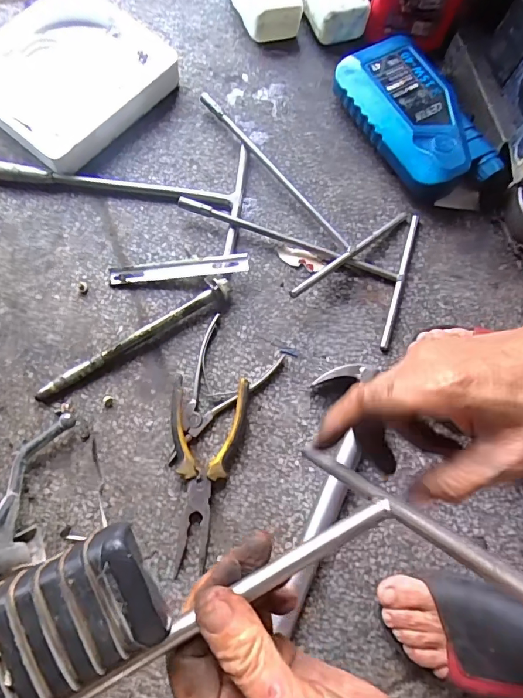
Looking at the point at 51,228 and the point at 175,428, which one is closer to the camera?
the point at 175,428

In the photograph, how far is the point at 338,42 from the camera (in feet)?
2.098

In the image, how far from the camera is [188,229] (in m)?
0.545

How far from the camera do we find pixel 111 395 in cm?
48.4

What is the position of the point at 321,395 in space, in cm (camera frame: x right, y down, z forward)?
(6.5, 5.0, 50.6)

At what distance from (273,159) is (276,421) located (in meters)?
0.345

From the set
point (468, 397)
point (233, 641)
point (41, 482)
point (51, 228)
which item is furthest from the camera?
point (51, 228)

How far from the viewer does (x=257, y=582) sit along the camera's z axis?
0.210 m

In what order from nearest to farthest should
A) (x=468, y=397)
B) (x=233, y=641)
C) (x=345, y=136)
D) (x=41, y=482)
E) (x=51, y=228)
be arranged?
1. (x=233, y=641)
2. (x=468, y=397)
3. (x=41, y=482)
4. (x=51, y=228)
5. (x=345, y=136)

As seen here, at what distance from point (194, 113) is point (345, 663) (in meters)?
0.660

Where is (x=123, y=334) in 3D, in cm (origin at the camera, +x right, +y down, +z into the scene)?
(-15.9, -1.8, 50.3)

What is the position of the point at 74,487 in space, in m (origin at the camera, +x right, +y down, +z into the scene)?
(-0.193, 0.141, 0.456)

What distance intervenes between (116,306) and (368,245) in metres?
0.317

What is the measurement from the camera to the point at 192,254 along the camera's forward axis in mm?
533

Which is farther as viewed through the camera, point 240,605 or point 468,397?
point 468,397

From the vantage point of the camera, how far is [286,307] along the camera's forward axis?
530 mm

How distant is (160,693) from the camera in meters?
0.421

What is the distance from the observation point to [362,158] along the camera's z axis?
1.959 feet

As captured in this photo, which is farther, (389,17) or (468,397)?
(389,17)

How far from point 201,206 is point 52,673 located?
0.469 m

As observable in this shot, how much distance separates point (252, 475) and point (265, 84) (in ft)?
1.748

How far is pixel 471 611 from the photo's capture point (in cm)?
41.8

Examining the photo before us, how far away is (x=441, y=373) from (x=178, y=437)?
29.7 cm
